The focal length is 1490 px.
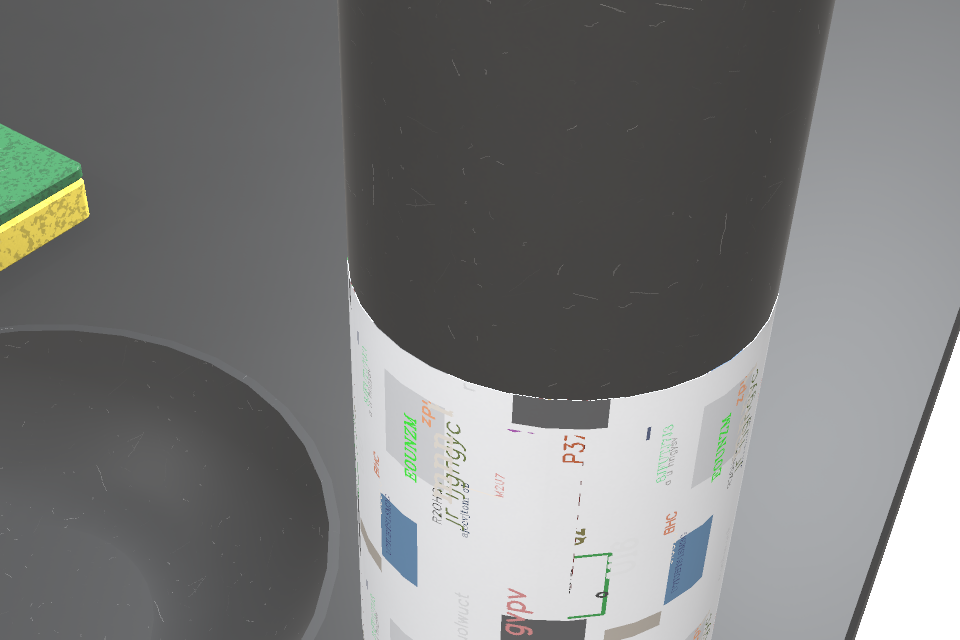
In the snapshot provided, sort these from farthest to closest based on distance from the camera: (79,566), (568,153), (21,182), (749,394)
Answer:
(21,182)
(79,566)
(749,394)
(568,153)

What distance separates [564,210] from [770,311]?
64 millimetres

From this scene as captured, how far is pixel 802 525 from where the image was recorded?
0.459 m

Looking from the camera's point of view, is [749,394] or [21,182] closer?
[749,394]

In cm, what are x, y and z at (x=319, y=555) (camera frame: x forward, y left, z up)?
(40.0, 4.3, -6.3)

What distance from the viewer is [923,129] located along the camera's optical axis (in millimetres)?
637

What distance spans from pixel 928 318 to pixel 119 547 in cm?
29.4

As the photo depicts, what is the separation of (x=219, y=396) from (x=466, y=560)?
0.167 m

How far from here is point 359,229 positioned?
0.278m

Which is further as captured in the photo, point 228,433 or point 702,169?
point 228,433

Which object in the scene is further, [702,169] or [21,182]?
[21,182]

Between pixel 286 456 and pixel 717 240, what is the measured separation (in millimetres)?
207

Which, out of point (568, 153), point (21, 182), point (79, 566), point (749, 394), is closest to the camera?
point (568, 153)

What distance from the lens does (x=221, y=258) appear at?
1.822ft

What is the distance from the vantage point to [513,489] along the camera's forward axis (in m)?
0.288

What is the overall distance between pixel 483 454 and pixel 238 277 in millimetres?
280

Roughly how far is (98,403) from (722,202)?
0.882ft

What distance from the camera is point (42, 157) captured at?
0.559 meters

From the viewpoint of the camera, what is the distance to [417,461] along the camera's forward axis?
29.6cm

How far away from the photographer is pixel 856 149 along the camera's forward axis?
62.4 cm

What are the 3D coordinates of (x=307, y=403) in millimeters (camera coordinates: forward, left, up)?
(495, 57, -28)

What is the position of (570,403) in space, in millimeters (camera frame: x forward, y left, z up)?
(272, -17, -15)

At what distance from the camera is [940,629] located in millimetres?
1237
